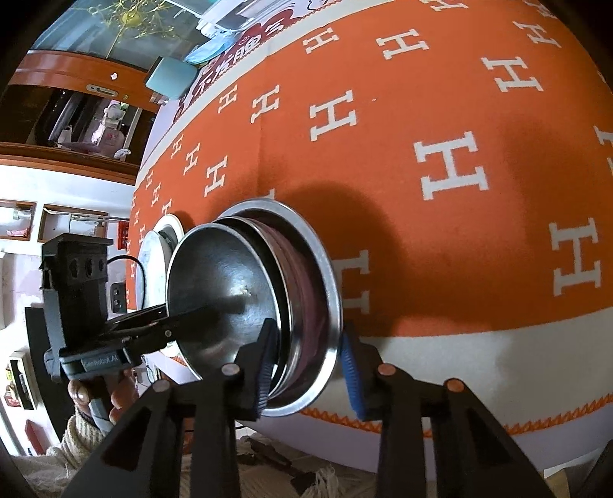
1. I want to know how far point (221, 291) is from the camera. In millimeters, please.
Around 162 millimeters.
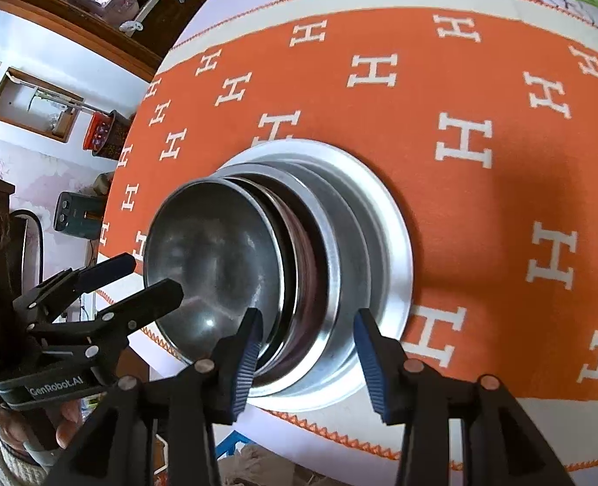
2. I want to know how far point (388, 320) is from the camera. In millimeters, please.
Around 159 millimeters.
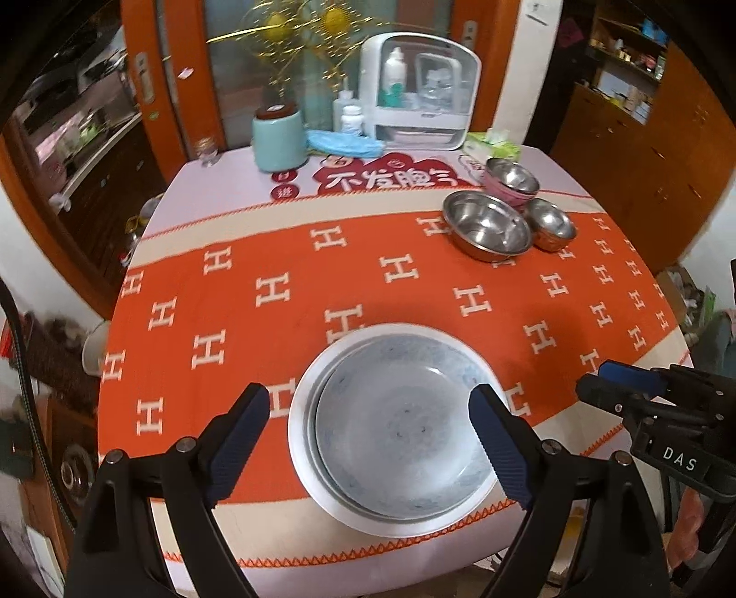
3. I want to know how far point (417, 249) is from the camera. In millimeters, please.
Around 411 millimeters.
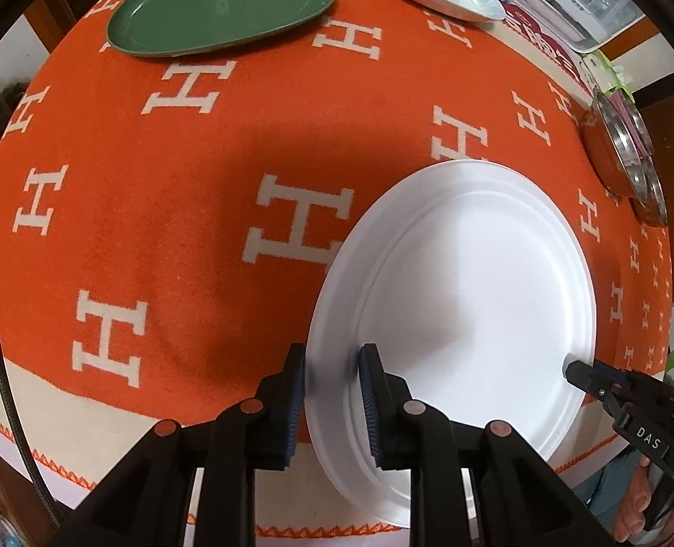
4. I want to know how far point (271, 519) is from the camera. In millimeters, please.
Around 114 millimeters.
